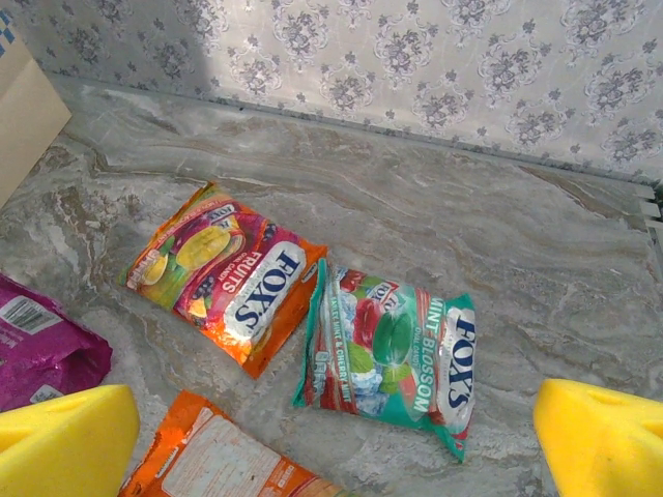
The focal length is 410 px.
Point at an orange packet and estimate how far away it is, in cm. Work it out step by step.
Location: (231, 271)
Endpoints: (193, 323), (266, 219)
Apparent size = sqrt((266 - 193)**2 + (323 - 219)**2) = 127 px
Real size ~ 11.6 cm
Depth = focal length * real size / apparent size = 410 * 11.6 / 127 = 37.4 cm
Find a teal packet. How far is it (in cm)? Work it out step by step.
Location: (390, 347)
Endpoints: (306, 338), (473, 380)
Apparent size = sqrt((473 - 306)**2 + (380 - 338)**2) = 172 px
Real size ~ 13.5 cm
Depth = focal length * real size / apparent size = 410 * 13.5 / 172 = 32.2 cm
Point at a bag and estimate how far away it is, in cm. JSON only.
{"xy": [33, 113], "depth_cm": 44.3}
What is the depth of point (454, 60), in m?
0.44
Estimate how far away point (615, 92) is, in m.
0.43
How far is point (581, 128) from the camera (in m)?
0.47
